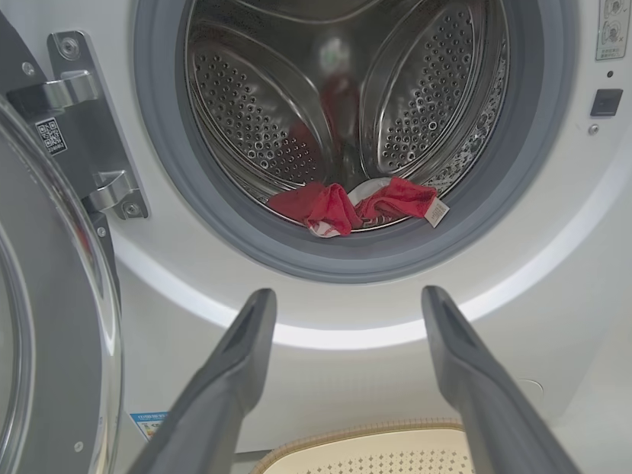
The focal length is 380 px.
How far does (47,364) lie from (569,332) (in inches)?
17.91

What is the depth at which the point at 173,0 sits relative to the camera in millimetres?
237

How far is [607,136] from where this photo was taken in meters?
0.287

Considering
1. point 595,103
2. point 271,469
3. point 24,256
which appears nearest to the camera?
point 24,256

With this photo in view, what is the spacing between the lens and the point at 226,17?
53.7 cm

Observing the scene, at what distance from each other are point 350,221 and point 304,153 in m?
0.292

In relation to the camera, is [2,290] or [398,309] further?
[398,309]

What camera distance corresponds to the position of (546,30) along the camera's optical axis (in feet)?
0.797

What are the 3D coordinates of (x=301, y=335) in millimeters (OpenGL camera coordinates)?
(-15, -101, -386)

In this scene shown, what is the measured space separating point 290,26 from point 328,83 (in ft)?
0.319

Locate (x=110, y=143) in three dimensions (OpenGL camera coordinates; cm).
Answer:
(-14.9, 6.7, -27.9)

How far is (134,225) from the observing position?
323mm

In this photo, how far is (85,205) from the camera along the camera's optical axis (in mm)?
266

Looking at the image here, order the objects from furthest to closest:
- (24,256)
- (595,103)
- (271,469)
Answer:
(271,469), (595,103), (24,256)

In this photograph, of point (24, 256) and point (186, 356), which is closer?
point (24, 256)

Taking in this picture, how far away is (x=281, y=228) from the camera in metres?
0.364

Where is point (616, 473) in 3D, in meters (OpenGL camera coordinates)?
(0.384, -0.305, -0.450)

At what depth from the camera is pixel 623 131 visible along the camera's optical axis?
0.283 metres

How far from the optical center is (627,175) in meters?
0.289

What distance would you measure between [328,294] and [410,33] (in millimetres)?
382

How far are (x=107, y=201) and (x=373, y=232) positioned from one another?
234 millimetres

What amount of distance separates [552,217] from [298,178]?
1.418ft

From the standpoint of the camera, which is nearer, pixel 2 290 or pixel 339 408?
pixel 2 290
